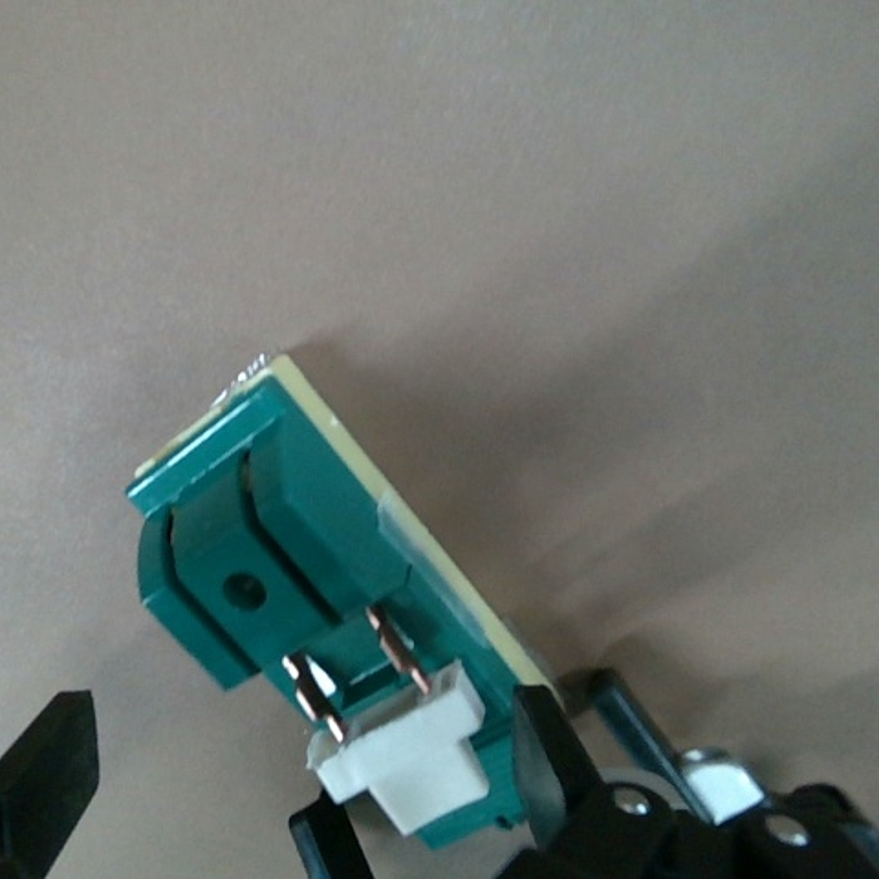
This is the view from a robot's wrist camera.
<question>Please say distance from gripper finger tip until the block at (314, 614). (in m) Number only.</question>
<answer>0.039</answer>
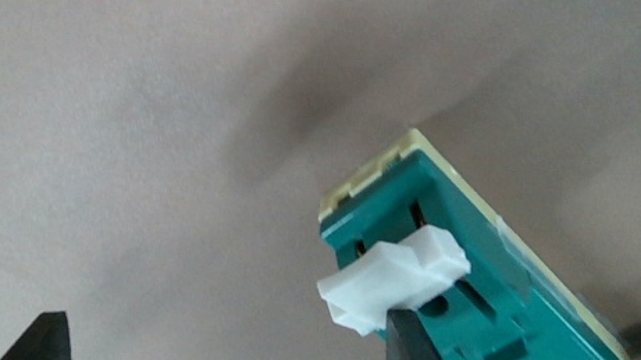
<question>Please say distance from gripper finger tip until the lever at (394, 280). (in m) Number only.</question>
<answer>0.053</answer>
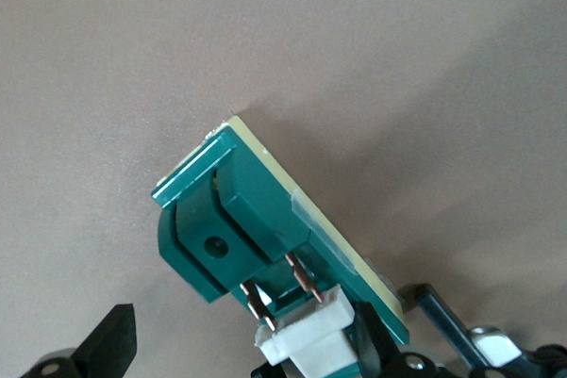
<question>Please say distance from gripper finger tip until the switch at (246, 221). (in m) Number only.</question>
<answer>0.063</answer>
